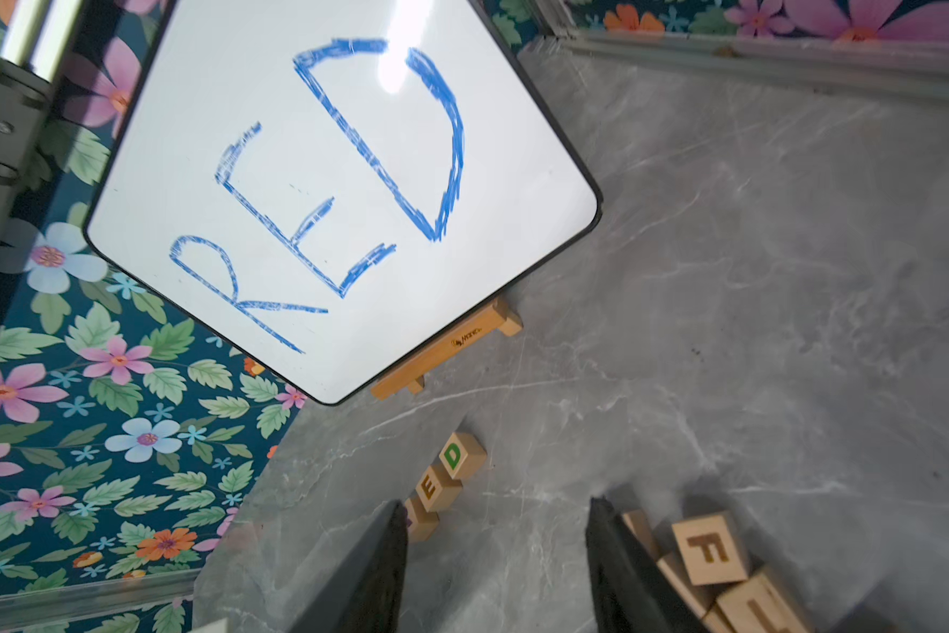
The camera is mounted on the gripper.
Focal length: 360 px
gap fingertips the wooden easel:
243 millimetres.
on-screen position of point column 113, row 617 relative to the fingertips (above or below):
Below.
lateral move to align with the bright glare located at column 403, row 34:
56 millimetres to the left.
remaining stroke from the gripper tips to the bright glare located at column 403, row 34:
223 millimetres.
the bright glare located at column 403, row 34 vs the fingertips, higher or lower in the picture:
Higher.
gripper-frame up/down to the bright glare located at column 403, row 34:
135 millimetres up.
